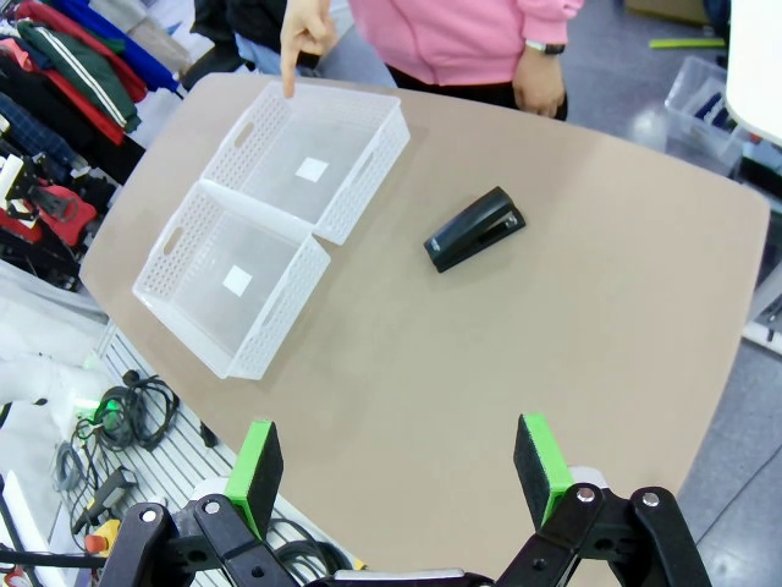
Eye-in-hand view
From the viewpoint of this photo, the black stapler is 19 inches away.
From one end to the other, the black stapler is roughly 4 inches.
